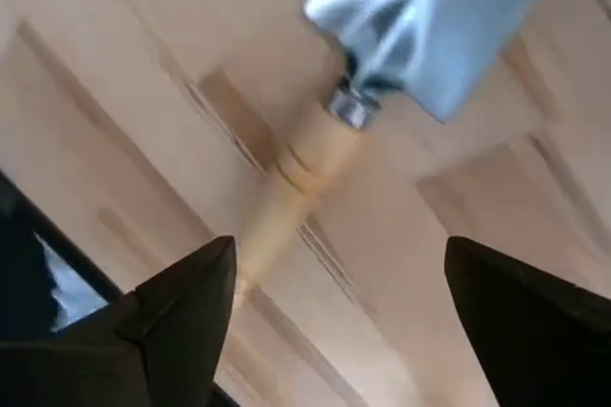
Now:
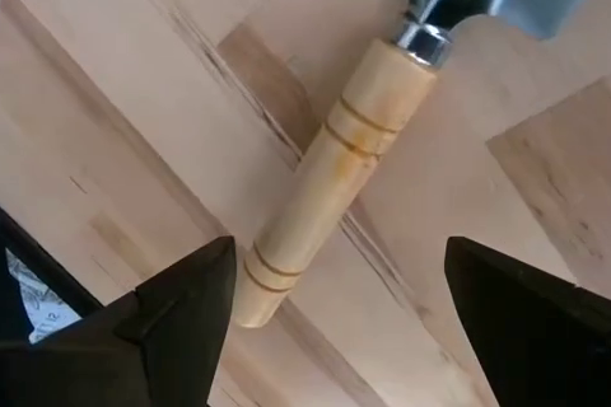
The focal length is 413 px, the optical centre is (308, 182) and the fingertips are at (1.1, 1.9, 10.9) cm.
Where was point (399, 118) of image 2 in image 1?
[332, 168]
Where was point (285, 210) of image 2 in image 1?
[248, 228]
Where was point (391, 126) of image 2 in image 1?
[325, 174]
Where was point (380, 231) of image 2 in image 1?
[331, 242]
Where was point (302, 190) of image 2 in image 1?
[260, 212]
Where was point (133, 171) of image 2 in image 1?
[131, 175]
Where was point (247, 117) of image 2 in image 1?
[223, 141]
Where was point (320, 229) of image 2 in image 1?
[276, 245]
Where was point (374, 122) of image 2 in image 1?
[312, 171]
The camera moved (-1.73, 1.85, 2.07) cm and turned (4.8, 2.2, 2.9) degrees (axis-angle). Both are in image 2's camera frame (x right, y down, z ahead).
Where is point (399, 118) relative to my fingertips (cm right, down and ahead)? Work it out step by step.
In image 1: (332, 168)
Lens distortion: small
Without the rotation = (332, 168) rotated by (-4.8, -2.2, -2.9) degrees = (316, 202)
Disparity in y = 202 - 118 = 84 px
Pixels from centre = 202 - 182 = 20 px
Depth = (focal length * move down - pixels from centre * move ahead) / disparity = (413 * 1.85 - 20 * 2.07) / 84 = (764.05 - 41.4) / 84 = 722.65 / 84 = 8.6 cm
Right of the camera = (x - centre x) * depth / focal length = (399 - 308) * 8.6 / 413 = 1.9 cm
Down from the camera = (y - centre y) * depth / focal length = (118 - 182) * 8.6 / 413 = -1.3 cm
Offset = (right, down, depth) - fingertips = (1.9, -1.3, 8.6) - (1.1, 1.9, 10.9) = (0.8, -3.2, -2.3) cm
If I closed now, would that point be between the fingertips? no
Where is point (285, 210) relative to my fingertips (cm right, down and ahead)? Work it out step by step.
In image 1: (248, 228)
Lens distortion: small
Without the rotation = (248, 228) rotated by (-4.8, -2.2, -2.9) degrees = (234, 267)
Disparity in y = 267 - 210 = 57 px
Pixels from centre = 267 - 182 = 85 px
Depth = (focal length * move down - pixels from centre * move ahead) / disparity = (413 * 1.85 - 85 * 2.07) / 57 = (764.05 - 175.95) / 57 = 588.1 / 57 = 10.3 cm
Right of the camera = (x - centre x) * depth / focal length = (285 - 308) * 10.3 / 413 = -0.6 cm
Down from the camera = (y - centre y) * depth / focal length = (210 - 182) * 10.3 / 413 = 0.7 cm
Offset = (right, down, depth) - fingertips = (-0.6, 0.7, 10.3) - (1.1, 1.9, 10.9) = (-1.7, -1.2, -0.6) cm
If I closed now, would that point be between the fingertips? maybe
